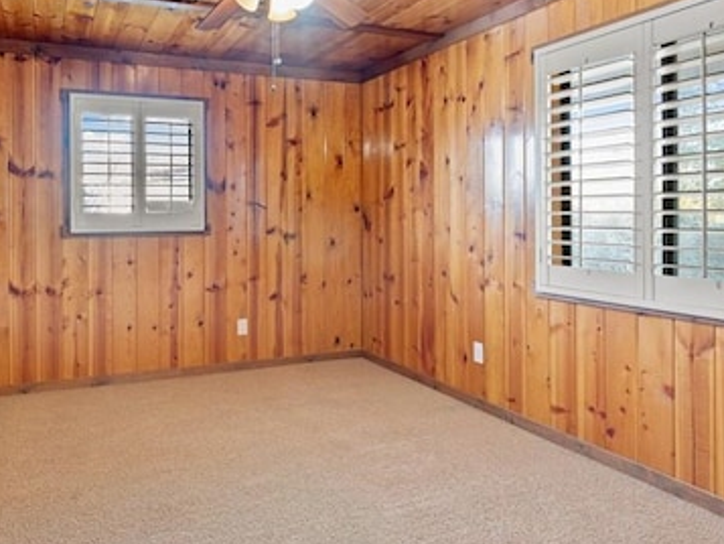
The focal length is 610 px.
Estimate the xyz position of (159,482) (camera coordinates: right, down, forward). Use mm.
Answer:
(-919, 935, 2721)

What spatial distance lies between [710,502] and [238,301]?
3.10m

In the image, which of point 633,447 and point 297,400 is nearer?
point 633,447

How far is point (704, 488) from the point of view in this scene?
9.03 feet

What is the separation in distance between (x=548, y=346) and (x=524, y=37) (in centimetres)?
169

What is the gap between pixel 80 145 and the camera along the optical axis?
13.0 ft

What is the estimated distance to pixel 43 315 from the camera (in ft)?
13.0

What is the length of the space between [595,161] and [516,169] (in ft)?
1.90

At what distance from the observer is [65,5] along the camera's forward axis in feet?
10.3

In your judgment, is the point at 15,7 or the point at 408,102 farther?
the point at 408,102

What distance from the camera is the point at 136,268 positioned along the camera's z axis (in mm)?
4242

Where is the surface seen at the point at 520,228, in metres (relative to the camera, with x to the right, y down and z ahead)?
(0.87, -0.26, 3.59)

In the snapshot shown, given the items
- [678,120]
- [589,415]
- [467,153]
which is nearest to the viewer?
[678,120]

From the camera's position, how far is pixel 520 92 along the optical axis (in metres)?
3.50

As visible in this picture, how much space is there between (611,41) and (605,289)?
117 centimetres

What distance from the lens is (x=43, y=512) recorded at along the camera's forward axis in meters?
2.39

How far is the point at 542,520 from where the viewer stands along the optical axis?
256 cm

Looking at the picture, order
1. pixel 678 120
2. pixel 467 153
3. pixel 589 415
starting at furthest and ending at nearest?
pixel 467 153 → pixel 589 415 → pixel 678 120

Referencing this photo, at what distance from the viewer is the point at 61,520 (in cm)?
233

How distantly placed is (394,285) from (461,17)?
1.96m

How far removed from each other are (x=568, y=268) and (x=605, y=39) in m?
1.13

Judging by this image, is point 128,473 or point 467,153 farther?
point 467,153

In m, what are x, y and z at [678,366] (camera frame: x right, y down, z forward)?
(1.33, 0.39, 2.84)
